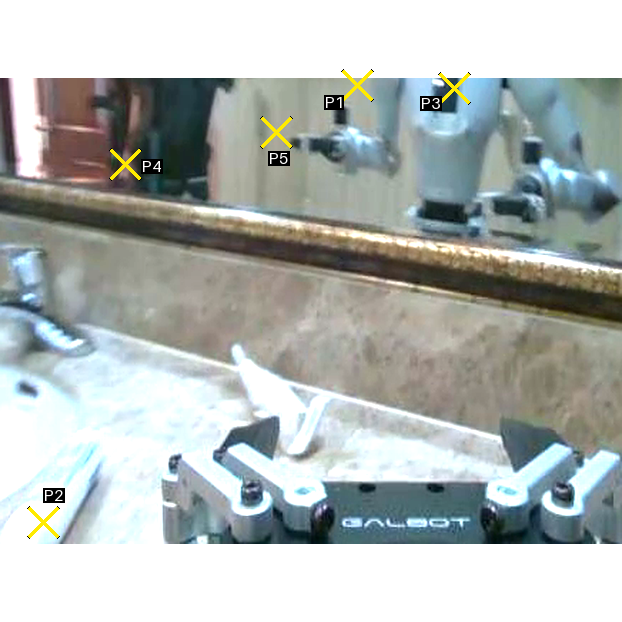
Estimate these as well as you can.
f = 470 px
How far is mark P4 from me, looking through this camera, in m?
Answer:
Around 1.76 metres
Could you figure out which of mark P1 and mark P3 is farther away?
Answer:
Mark P1
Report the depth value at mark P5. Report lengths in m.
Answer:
Around 2.97 metres
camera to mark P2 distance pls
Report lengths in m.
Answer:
Around 0.41 metres
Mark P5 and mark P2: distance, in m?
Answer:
Around 2.74 metres
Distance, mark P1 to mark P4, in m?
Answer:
Around 1.78 metres
